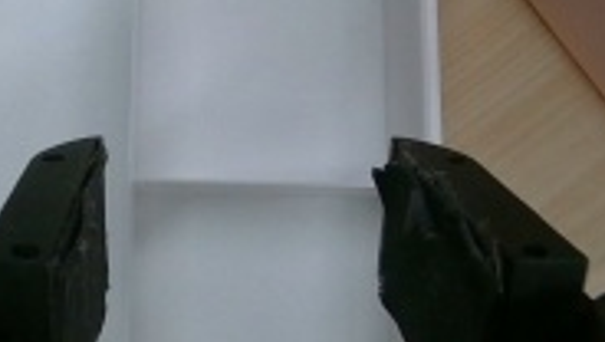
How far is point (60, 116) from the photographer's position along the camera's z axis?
198 mm

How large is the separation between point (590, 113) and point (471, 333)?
0.16m

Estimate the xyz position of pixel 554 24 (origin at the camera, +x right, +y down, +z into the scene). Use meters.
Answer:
(0.072, -0.043, 0.221)

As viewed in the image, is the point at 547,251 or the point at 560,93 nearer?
the point at 547,251

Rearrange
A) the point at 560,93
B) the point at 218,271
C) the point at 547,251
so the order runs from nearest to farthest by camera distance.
the point at 547,251, the point at 218,271, the point at 560,93

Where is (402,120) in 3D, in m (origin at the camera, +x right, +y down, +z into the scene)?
(0.027, -0.014, 0.209)

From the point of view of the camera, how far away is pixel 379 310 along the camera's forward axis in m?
0.21

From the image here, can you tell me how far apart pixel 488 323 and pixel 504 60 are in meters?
0.16

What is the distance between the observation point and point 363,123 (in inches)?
8.47

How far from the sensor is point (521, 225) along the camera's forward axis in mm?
86

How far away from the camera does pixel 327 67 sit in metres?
0.21

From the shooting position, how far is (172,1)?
0.21 metres

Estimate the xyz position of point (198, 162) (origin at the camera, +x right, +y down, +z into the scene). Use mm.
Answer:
(-30, -2, 204)

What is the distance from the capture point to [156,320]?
0.20 m

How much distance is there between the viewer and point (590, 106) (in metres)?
0.23

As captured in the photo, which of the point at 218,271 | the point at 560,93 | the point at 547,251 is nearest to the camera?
the point at 547,251

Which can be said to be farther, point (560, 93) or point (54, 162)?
point (560, 93)

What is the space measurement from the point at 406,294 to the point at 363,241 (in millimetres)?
109

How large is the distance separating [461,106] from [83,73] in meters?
0.11

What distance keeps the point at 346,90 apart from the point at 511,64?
2.00 inches

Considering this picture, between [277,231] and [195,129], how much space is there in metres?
0.04

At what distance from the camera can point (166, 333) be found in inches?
7.73

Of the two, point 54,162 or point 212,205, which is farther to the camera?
point 212,205
